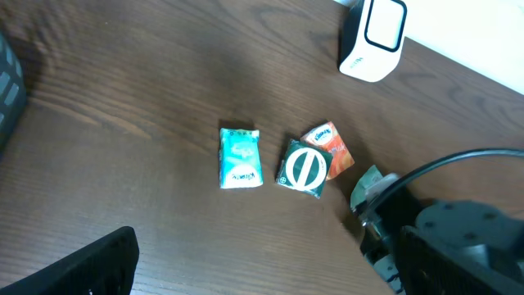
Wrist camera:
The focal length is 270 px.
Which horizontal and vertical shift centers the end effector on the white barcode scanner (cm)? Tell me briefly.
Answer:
Shift it 16.9 cm right and 4.2 cm up.
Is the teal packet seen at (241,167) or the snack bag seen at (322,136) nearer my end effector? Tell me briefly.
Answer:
Should be the teal packet.
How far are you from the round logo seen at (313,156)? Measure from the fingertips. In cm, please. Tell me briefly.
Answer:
That's about 27.4 cm.
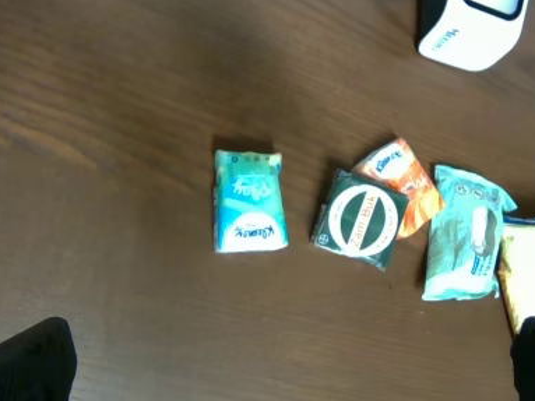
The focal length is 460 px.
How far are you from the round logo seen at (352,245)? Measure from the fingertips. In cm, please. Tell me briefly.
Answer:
That's about 26.7 cm.
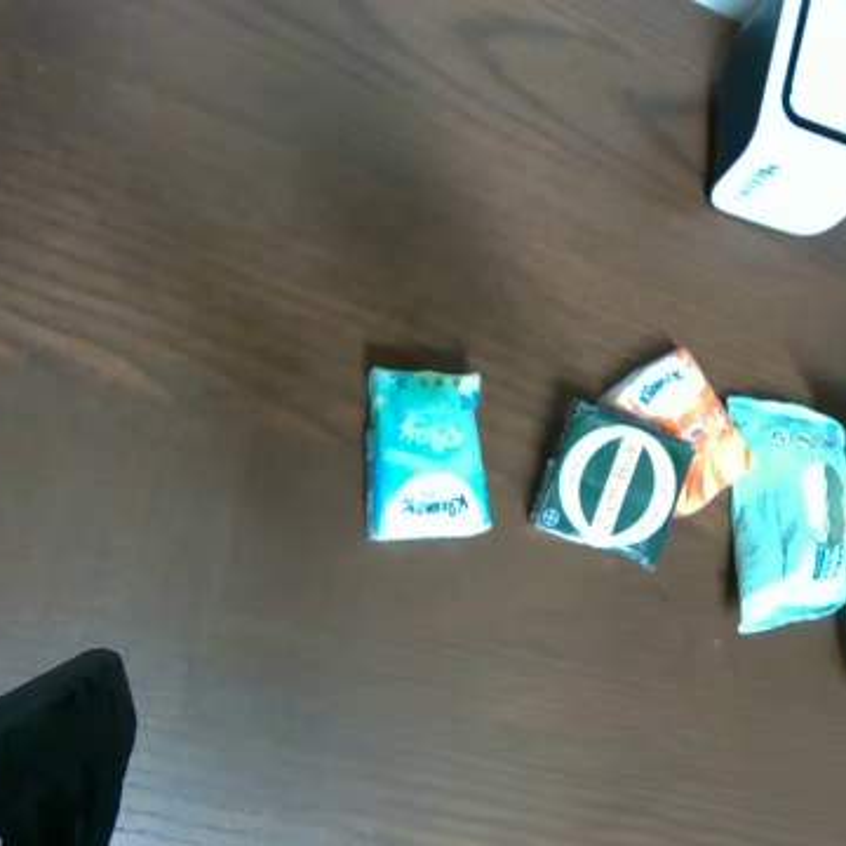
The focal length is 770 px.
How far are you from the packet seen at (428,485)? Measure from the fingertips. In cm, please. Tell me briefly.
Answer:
That's about 23.6 cm.
